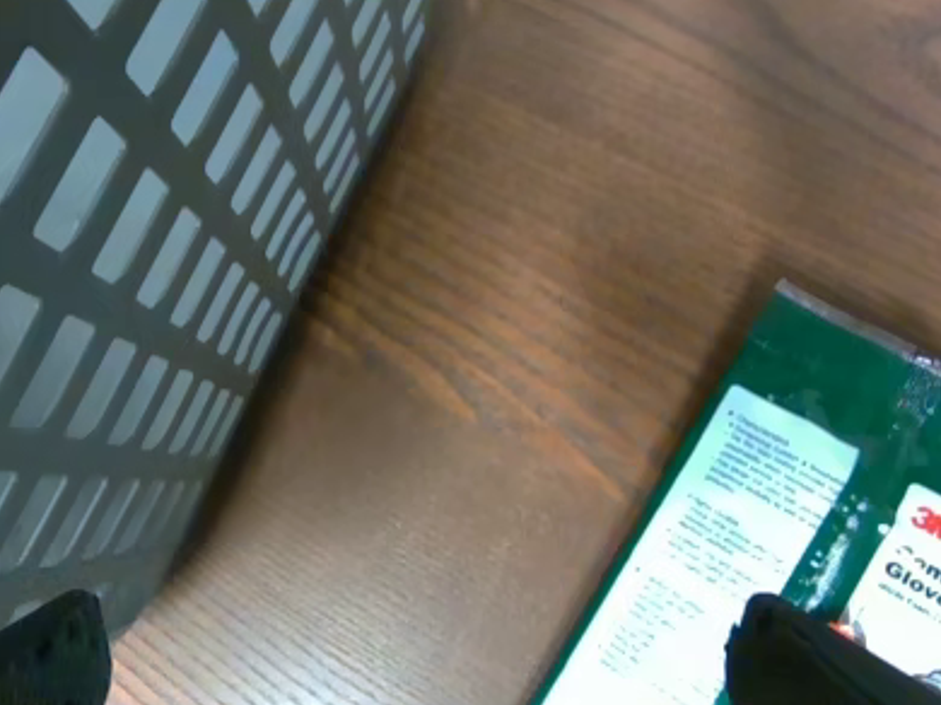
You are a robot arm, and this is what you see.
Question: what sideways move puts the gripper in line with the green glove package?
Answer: Right: 16.9 cm.

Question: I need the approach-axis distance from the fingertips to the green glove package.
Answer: 16.1 cm.

